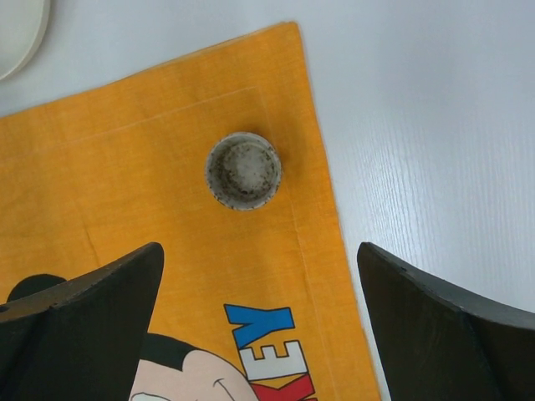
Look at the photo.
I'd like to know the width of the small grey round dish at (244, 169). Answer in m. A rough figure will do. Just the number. 0.07
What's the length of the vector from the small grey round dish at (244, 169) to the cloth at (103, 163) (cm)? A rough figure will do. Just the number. 16
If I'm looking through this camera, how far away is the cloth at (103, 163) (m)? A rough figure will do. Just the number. 0.36
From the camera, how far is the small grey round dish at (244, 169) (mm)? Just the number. 334
